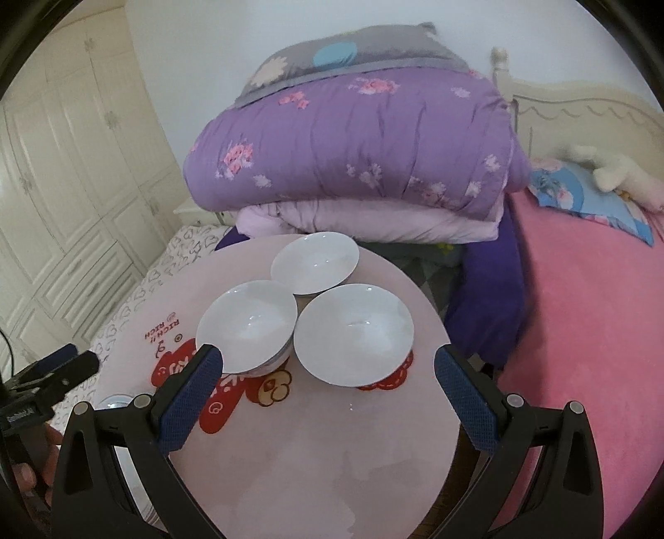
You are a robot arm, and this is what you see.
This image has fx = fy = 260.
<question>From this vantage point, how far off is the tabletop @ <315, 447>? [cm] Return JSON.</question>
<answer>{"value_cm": 21.4}</answer>
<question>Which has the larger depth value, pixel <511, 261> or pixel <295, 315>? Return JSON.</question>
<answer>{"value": "pixel <511, 261>"}</answer>
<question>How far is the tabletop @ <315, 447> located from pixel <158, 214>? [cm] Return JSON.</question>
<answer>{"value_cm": 210.0}</answer>
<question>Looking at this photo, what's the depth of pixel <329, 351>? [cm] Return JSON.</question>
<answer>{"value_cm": 25.4}</answer>
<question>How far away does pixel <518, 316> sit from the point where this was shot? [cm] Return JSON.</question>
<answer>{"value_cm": 44.3}</answer>
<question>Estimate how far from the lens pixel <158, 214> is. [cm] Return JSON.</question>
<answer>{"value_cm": 170.0}</answer>
